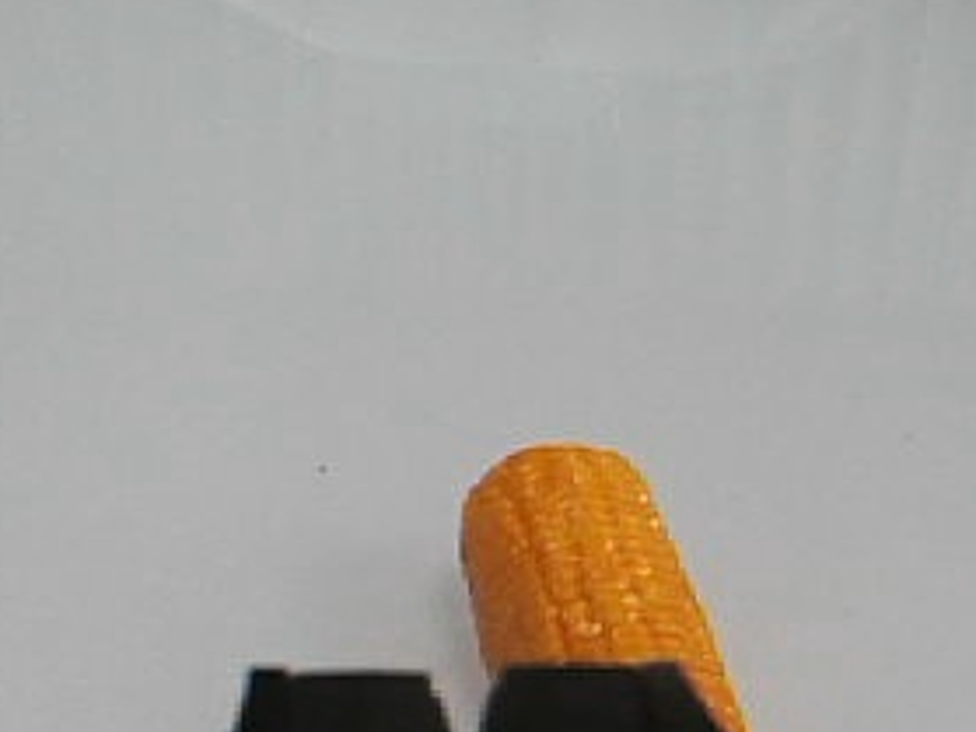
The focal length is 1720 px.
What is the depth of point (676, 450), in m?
0.471
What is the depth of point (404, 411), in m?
0.487
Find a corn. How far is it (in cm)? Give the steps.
Location: (592, 562)
Edge pixels: (485, 654), (693, 582)
Size in pixels = sqrt((693 - 485)**2 + (654 - 582)**2) = 220 px
Real size ~ 4.6 cm
Distance = focal length * real size / size in pixels = 1720 * 4.6 / 220 = 36.0 cm
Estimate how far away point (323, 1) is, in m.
0.803
